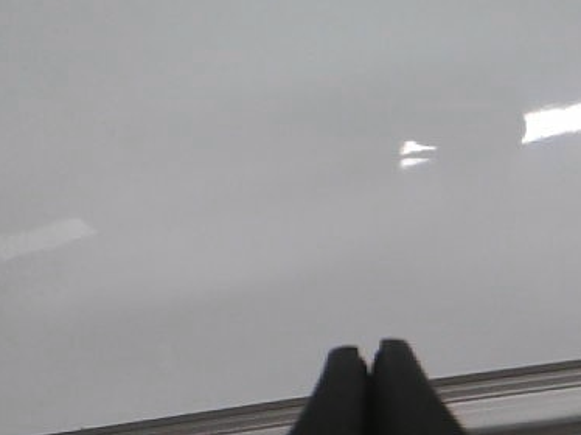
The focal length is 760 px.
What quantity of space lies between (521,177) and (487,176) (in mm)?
11

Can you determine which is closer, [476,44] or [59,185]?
[476,44]

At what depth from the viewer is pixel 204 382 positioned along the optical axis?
270mm

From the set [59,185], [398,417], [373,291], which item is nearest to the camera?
[398,417]

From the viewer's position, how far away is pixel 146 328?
0.27m

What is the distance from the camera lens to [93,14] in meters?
0.27

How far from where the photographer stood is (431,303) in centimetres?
25.0

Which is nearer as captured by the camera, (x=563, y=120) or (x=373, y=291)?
(x=563, y=120)

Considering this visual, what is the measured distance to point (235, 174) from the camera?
10.22 inches

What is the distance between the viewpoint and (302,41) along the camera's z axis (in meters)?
0.25

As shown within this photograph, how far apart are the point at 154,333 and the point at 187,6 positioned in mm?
112

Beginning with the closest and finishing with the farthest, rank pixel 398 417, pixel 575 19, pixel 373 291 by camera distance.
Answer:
pixel 398 417 < pixel 575 19 < pixel 373 291

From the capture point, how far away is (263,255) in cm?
26.1

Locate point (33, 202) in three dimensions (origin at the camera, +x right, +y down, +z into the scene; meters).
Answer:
(-0.088, -0.005, 0.277)

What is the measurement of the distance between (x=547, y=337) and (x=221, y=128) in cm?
12.8

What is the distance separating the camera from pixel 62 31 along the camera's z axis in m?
0.27

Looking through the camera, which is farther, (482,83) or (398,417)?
(482,83)

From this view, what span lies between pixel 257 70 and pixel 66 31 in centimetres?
6.7

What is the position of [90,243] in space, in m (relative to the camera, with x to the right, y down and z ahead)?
(-0.068, 0.009, 0.274)

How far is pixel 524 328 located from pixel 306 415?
16.9cm

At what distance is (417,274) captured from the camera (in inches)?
9.83

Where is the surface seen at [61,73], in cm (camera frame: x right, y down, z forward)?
(-7.7, -4.9, 26.9)

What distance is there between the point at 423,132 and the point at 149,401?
13.3cm
